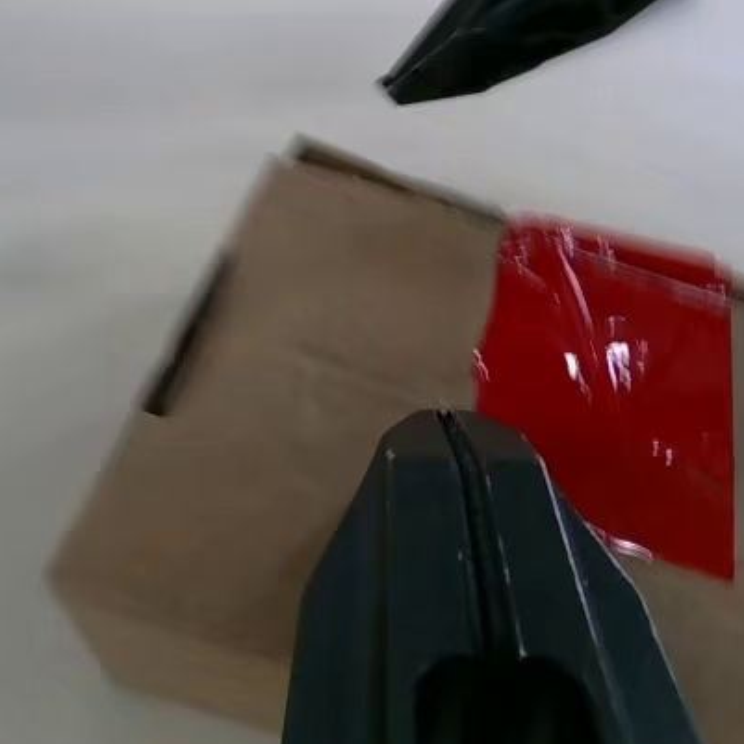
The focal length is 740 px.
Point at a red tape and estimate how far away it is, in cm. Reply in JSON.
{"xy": [622, 384], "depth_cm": 11.0}
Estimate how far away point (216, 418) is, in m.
0.101
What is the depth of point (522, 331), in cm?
11.3
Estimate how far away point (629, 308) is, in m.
0.116
